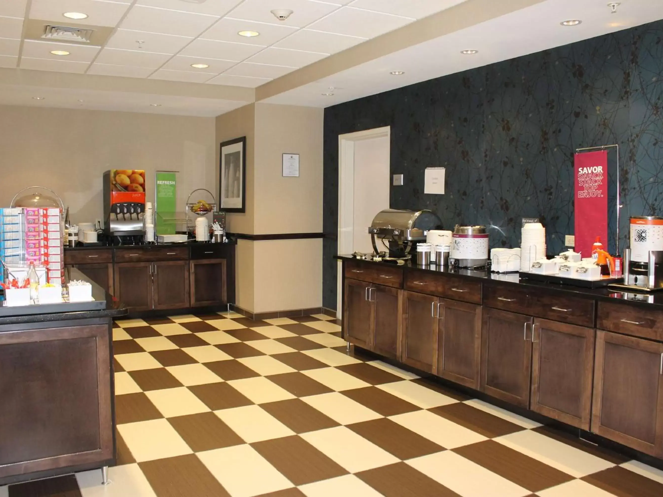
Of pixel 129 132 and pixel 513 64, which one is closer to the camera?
pixel 513 64

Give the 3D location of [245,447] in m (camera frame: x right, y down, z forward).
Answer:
(-0.48, 1.12, 3.44)

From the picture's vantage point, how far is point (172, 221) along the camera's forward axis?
7.59 meters

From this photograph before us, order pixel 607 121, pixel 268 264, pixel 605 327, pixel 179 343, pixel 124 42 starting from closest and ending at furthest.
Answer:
pixel 605 327 → pixel 607 121 → pixel 124 42 → pixel 179 343 → pixel 268 264

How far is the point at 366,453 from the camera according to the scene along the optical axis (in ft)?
11.1

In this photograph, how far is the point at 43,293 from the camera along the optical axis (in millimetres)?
2903

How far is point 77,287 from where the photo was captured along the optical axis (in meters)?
2.99

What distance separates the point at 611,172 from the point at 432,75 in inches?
74.8

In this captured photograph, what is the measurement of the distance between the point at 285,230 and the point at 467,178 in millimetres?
2589

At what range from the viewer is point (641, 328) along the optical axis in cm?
316

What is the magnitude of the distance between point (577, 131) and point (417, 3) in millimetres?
1395

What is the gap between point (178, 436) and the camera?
3581 mm

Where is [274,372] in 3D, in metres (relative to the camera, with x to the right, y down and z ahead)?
(-0.46, 1.00, 4.90)

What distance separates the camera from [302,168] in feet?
23.4

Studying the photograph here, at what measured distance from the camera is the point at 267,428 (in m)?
3.74

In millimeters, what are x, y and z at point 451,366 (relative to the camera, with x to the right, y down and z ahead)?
(858, 847, 4388)

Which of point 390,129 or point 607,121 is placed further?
point 390,129

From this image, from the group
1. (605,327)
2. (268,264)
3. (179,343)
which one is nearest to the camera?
(605,327)

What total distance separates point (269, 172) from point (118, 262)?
6.53ft

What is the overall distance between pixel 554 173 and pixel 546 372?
1.47m

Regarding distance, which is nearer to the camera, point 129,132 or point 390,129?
point 390,129

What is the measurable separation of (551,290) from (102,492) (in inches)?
105

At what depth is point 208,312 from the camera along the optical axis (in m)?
7.41
